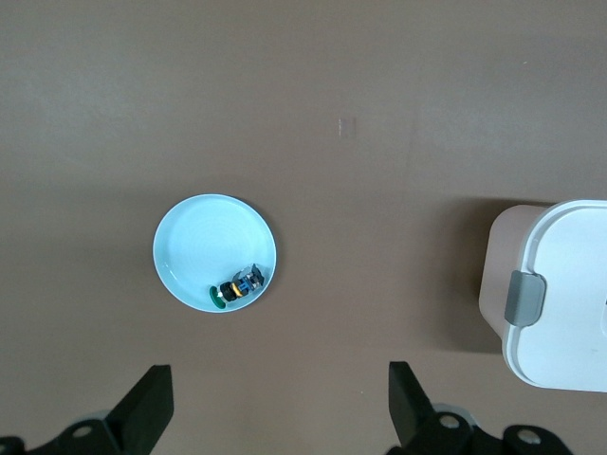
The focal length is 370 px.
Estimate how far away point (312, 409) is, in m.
0.634
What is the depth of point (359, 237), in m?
0.568
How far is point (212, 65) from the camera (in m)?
0.516
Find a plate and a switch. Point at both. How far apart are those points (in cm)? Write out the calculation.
Plate: at (205, 231), depth ≈ 56.8 cm
Switch: at (237, 287), depth ≈ 55.3 cm
Difference in the image plane ≈ 9.9 cm
Depth difference = 56.8 − 55.3 = 1.5 cm
Distance = √(difference in the image plane² + depth difference²) = √(9.9² + 1.5²) = 10.0 cm
